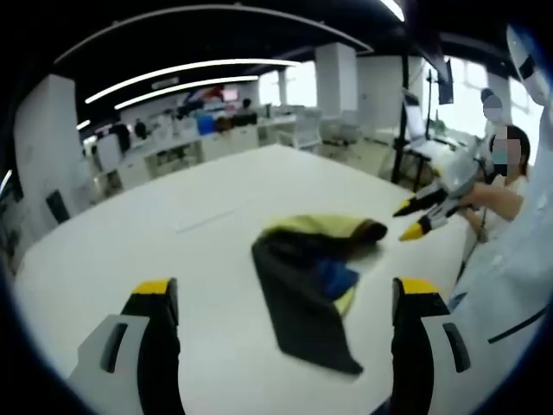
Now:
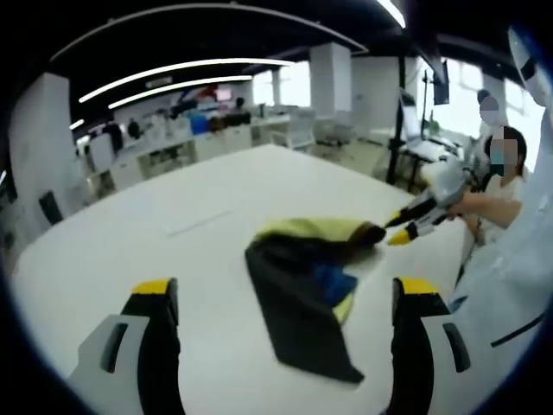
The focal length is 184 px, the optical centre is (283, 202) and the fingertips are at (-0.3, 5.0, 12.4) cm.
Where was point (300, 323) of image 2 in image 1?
[303, 316]
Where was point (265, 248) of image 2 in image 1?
[271, 244]
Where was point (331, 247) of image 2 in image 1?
[333, 243]
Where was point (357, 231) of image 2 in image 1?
[359, 228]
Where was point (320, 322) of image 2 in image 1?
[322, 316]
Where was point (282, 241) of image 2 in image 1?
[288, 237]
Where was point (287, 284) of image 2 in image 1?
[292, 278]
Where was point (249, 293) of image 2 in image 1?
[254, 288]
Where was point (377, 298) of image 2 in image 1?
[378, 292]
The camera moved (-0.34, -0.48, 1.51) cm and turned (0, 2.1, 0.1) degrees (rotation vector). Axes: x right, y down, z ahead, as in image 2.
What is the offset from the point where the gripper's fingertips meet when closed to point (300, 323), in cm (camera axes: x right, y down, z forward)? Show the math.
Match in image 1: (303, 316)
Lens distortion: too large to triangulate
Depth ~ 23.1 cm
Right of the camera ~ 2.5 cm
Down from the camera ~ 18.1 cm
From the fingertips = (right, down, depth) - fingertips = (2.5, 18.1, 23.1) - (-0.3, 5.0, 12.4) = (2.8, 13.1, 10.7) cm
Would the fingertips close on that exact spot? no
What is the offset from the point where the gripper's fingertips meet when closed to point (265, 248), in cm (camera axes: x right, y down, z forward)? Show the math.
Match in image 1: (271, 244)
Lens distortion: small
With the camera's turn undone = (271, 244) rotated by (0, -2.1, -0.1) degrees = (264, 244)
Shift in y = 244 - 248 = -4 px, too small to triangulate
Depth ~ 33.1 cm
Right of the camera = (x - centre x) * depth / focal length = (265 - 283) * 33.1 / 184 = -3.2 cm
Down from the camera = (y - centre y) * depth / focal length = (248 - 202) * 33.1 / 184 = 8.3 cm
From the fingertips = (right, down, depth) - fingertips = (-3.2, 8.3, 33.1) - (-0.3, 5.0, 12.4) = (-2.9, 3.3, 20.7) cm
Would the fingertips close on that exact spot? no
